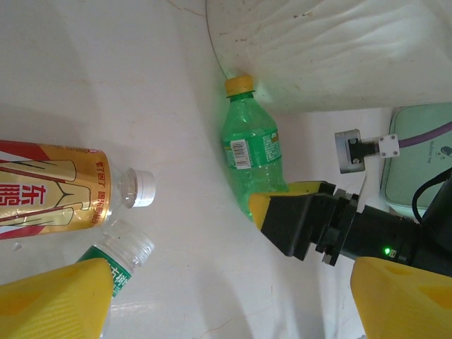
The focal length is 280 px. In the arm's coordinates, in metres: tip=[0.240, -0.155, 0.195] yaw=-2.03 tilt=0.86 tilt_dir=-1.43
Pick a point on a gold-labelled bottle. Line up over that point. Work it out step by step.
Gold-labelled bottle: pixel (49, 191)
Spot straight below the gripper: (99, 221)
Error right in the picture ≈ -0.029 m
Error up in the picture ≈ 0.023 m
Picture right, in the arm's axes = (cos(yaw), sin(yaw)) = (cos(-2.03), sin(-2.03)) = (-0.443, -0.896)
Picture up, in the arm's axes = (-sin(yaw), cos(yaw)) = (0.896, -0.443)
Move = error right × picture right + error up × picture up = -0.029 × (-0.443, -0.896) + 0.023 × (0.896, -0.443) = (0.033, 0.016) m
New position = tip + move = (0.240, -0.155) + (0.033, 0.016) = (0.273, -0.139) m
Length of the move = √(0.033² + 0.016²) = 0.037 m
Already lined up (within 0.02 m)? 0.037 ≥ 0.02, so no
